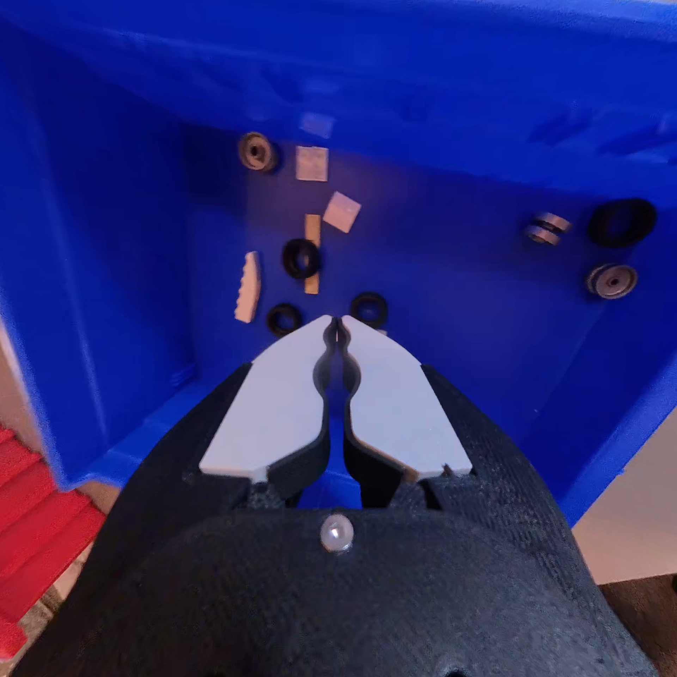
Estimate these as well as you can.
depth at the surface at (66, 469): 15.3 cm
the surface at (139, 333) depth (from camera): 17.6 cm
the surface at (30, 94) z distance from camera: 10.2 cm
